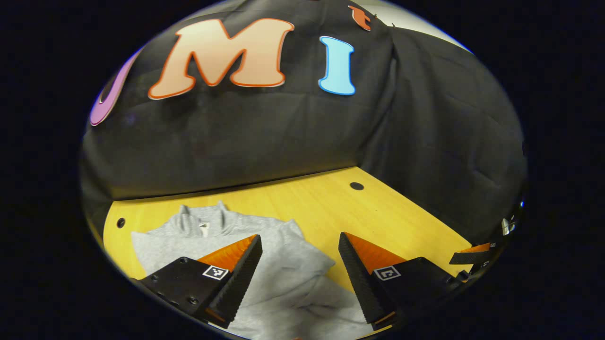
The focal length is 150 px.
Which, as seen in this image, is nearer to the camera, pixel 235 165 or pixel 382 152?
pixel 235 165

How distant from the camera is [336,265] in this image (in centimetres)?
22.0

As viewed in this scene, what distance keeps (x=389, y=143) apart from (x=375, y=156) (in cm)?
8.9

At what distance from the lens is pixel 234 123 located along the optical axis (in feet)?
1.000

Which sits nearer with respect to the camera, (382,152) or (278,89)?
(278,89)

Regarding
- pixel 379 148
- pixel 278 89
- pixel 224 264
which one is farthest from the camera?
pixel 379 148

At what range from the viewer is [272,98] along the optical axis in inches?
12.29

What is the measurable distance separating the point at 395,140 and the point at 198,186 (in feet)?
2.355

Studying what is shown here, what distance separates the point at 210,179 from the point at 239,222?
0.538 ft

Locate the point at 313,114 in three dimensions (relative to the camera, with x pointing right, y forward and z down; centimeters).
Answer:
(2.8, 37.4, -17.9)

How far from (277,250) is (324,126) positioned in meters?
0.370

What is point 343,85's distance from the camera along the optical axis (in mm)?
364

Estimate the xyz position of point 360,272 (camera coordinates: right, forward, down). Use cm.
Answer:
(3.7, 7.2, 7.2)

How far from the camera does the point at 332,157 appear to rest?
0.486m

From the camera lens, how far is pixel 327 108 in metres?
0.384

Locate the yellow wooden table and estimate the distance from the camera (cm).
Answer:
(331, 207), 37.9 cm

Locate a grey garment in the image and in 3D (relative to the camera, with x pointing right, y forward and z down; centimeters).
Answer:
[283, 269], at (-2.9, 19.1, 17.1)

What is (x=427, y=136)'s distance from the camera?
1.333 ft

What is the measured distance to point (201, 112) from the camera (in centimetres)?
25.2
